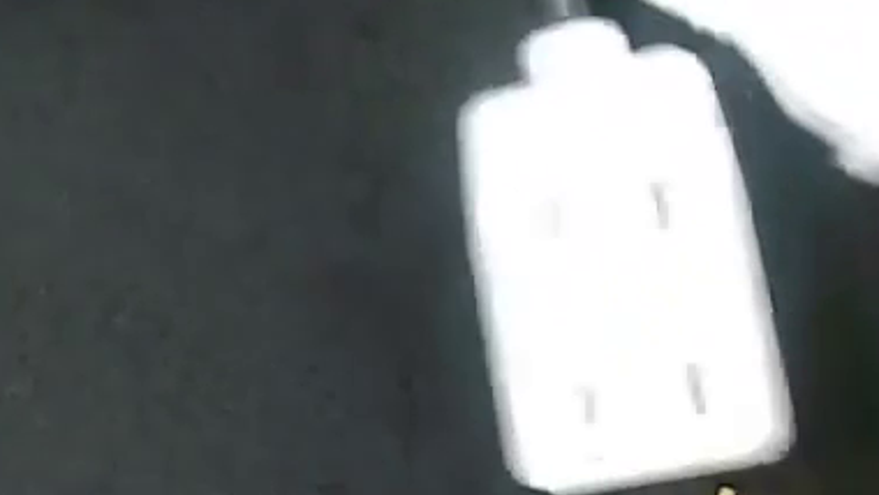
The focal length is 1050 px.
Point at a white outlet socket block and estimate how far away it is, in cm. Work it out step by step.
Location: (637, 364)
Edge pixels: (578, 22), (656, 480)
Apparent span = sqrt((656 - 578)**2 + (480 - 22)**2) = 465 px
Physical span ~ 5.6 cm
Distance from the camera = focal length * physical span / apparent span = 1050 * 5.6 / 465 = 12.6 cm
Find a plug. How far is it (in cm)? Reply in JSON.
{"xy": [868, 45], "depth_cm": 12.0}
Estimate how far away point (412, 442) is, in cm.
14.8
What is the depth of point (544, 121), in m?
0.13
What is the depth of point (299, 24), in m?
0.15
